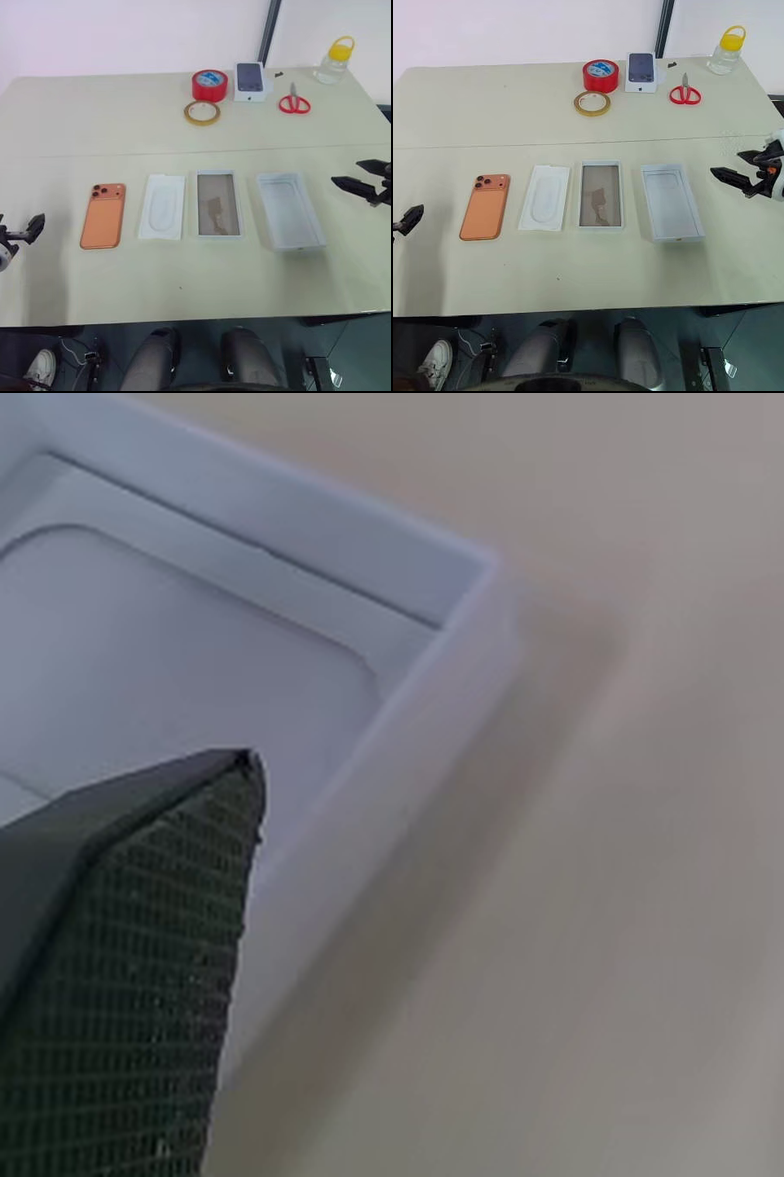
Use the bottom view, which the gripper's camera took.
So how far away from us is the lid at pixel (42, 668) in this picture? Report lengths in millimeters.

It's 228mm away.

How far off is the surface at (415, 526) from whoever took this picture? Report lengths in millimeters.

About 199mm.

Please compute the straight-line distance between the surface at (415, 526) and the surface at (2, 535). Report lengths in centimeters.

I'd say 8.3cm.

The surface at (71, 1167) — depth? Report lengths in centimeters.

Estimated at 7.2cm.

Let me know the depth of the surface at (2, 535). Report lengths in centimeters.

Approximately 24.5cm.

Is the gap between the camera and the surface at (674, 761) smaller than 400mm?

yes

